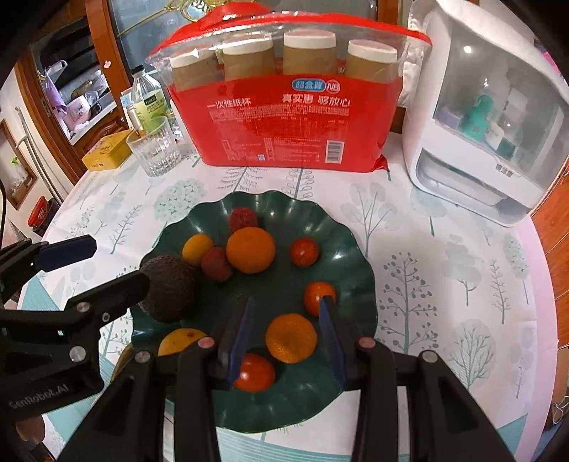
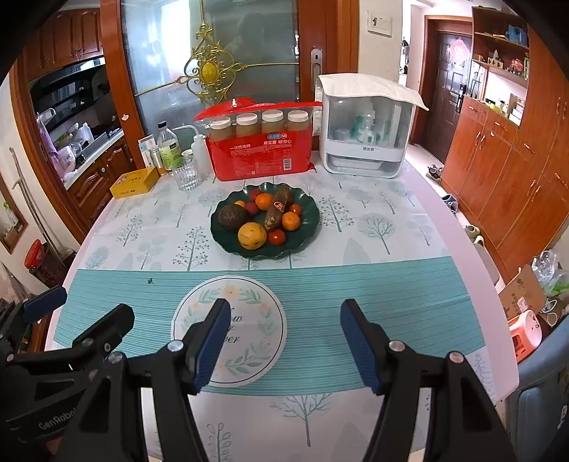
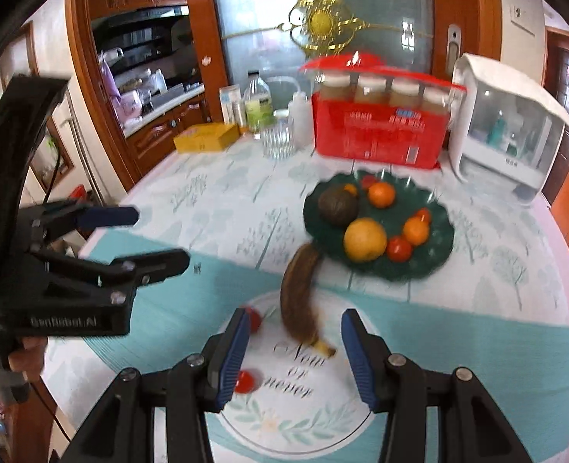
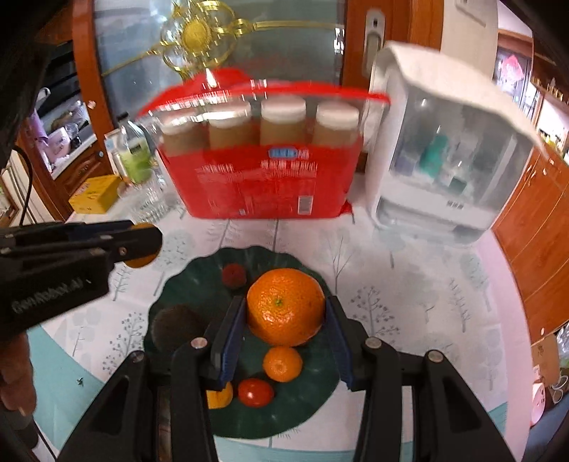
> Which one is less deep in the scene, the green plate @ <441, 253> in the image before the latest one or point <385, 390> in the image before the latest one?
Point <385, 390> in the image before the latest one, by the look of it.
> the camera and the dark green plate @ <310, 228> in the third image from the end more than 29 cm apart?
yes
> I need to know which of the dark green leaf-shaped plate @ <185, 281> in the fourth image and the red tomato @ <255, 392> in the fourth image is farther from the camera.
The dark green leaf-shaped plate is the farther one.
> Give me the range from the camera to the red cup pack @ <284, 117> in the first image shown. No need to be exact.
Looks like 22 cm.
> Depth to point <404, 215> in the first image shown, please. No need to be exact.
Somewhere near 25 cm.
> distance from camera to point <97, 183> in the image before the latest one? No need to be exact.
I'd estimate 120 cm.
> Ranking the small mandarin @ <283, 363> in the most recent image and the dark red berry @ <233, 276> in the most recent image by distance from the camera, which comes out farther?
The dark red berry is more distant.
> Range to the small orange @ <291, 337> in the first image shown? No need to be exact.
Roughly 15 cm.
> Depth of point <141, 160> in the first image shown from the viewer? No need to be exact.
It's 30 cm away.
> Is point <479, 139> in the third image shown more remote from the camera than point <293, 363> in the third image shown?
yes
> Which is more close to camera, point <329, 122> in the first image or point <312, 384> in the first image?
It looks like point <312, 384> in the first image is nearer.
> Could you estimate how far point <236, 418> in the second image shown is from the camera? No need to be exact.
Approximately 22 cm.
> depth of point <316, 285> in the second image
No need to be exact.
Somewhere near 38 cm.
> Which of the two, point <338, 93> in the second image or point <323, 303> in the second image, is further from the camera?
Point <338, 93> in the second image is farther.
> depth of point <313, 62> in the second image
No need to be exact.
Somewhere near 55 cm.
